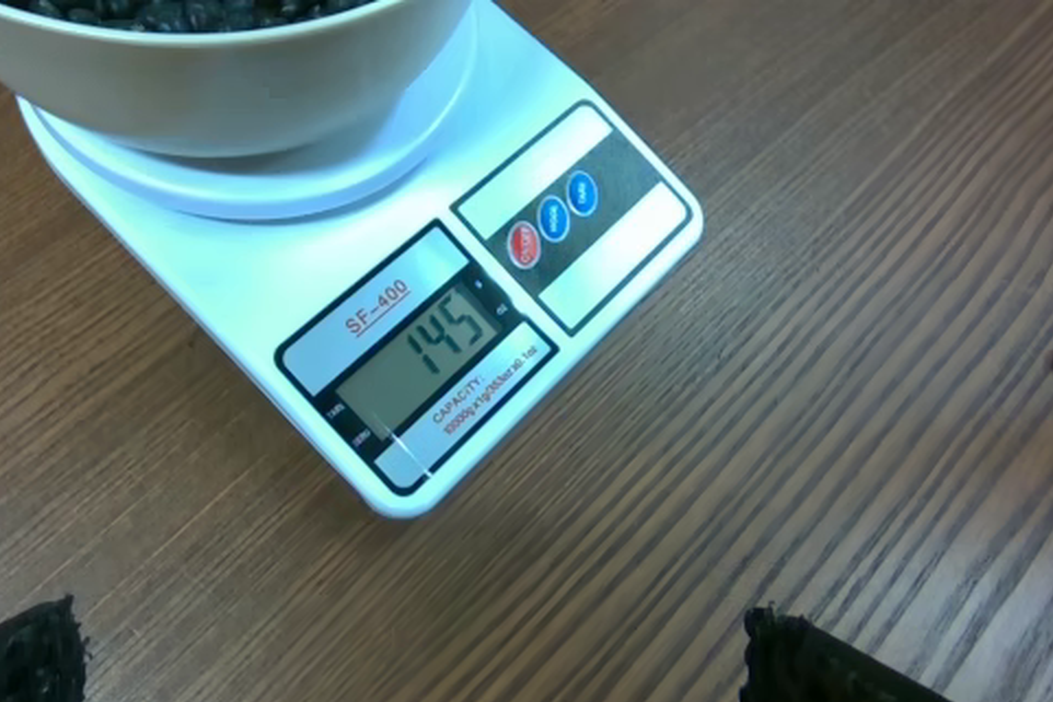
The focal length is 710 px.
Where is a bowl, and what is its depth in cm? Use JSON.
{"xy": [191, 95], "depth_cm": 14.5}
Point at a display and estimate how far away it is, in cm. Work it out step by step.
Pixel: (454, 329)
Endpoints: (359, 415), (478, 306)
Size in the image = sqrt((478 - 359)^2 + (415 - 306)^2) = 161 px
Physical size: about 4.9 cm
Depth = focal length * physical size / size in the image = 710 * 4.9 / 161 = 21.6 cm
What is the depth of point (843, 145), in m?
0.28
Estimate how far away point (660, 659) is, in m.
0.21
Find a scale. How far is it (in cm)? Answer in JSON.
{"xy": [406, 263], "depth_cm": 21.4}
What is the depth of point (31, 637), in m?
0.08
